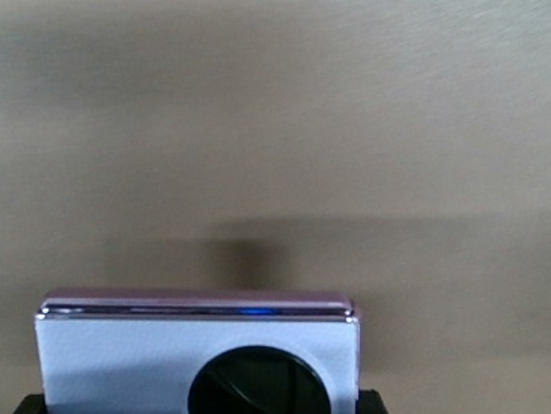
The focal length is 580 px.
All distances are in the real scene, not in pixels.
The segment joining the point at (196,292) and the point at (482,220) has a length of 9.5 centimetres.
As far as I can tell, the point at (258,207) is 18.4 centimetres from the camera.
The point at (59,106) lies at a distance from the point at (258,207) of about 6.9 centimetres.
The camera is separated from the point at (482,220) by 18.3 centimetres.
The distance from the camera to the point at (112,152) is 18.0 centimetres.
